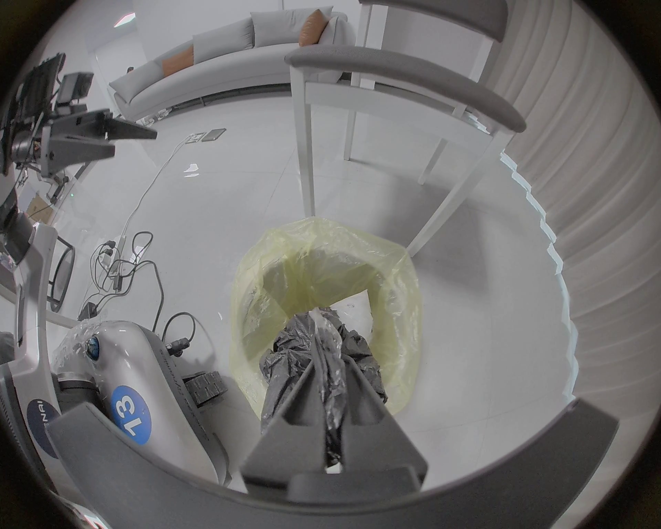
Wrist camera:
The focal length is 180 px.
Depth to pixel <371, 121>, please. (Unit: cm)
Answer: 90.3 cm
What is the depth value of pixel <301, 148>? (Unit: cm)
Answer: 33.7 cm
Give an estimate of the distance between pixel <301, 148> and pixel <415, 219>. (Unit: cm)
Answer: 45.0 cm
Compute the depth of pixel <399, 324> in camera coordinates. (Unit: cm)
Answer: 20.2 cm
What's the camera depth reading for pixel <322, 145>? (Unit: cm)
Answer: 75.5 cm
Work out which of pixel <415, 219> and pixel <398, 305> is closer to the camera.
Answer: pixel <398, 305>
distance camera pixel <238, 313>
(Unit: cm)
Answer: 20.6 cm
